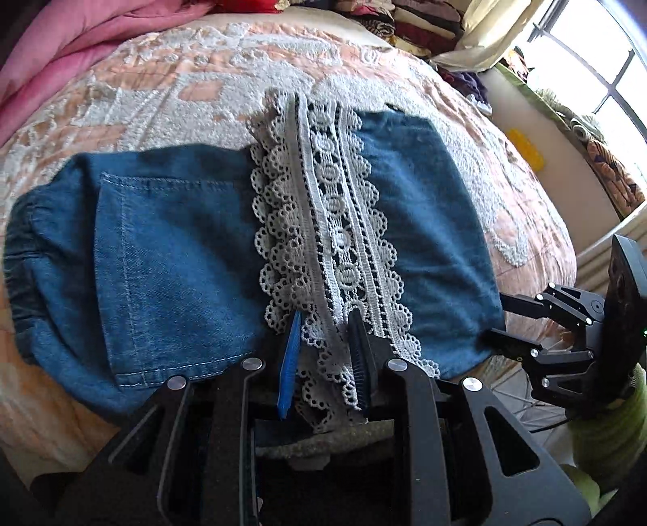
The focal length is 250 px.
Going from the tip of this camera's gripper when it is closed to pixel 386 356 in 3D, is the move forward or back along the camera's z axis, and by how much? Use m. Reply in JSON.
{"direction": "back", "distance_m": 0.044}

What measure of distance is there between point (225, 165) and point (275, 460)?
0.194 m

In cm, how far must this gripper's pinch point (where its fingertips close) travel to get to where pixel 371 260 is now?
4.5

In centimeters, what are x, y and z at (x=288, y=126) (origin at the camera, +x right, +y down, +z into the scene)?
(-2.0, -7.9, 13.3)

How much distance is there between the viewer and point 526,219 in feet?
0.858

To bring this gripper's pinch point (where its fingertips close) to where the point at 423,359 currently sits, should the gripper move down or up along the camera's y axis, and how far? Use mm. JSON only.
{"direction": "down", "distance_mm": 25}

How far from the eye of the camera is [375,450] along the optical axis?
0.162m

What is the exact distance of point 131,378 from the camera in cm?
6.7

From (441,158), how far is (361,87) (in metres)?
0.177

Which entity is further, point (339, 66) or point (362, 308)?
point (339, 66)

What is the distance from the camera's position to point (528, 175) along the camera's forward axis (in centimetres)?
36.5

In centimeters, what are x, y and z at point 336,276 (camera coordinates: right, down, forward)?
(0.7, 0.9, 12.7)

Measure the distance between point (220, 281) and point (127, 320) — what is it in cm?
4.8

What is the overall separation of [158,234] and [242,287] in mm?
49

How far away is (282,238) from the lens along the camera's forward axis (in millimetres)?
126

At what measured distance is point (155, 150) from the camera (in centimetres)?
11.3

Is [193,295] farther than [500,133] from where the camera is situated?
No

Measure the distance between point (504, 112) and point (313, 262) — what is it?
1.895 m

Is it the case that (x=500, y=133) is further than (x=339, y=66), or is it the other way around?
(x=500, y=133)

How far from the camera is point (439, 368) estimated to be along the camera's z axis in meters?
0.134

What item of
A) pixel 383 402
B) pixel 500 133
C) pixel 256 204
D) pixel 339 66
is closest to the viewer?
pixel 383 402

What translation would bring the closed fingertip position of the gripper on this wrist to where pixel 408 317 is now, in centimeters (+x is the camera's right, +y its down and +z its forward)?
(5.1, 0.0, 0.9)

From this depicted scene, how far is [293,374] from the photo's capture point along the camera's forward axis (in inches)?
3.33

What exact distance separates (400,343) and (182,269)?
12.1 cm

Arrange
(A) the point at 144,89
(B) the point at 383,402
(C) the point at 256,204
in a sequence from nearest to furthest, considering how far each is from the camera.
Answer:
(B) the point at 383,402
(C) the point at 256,204
(A) the point at 144,89

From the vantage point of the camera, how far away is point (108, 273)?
7.2 centimetres

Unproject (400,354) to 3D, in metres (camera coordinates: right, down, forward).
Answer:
(0.044, 0.054, 0.127)
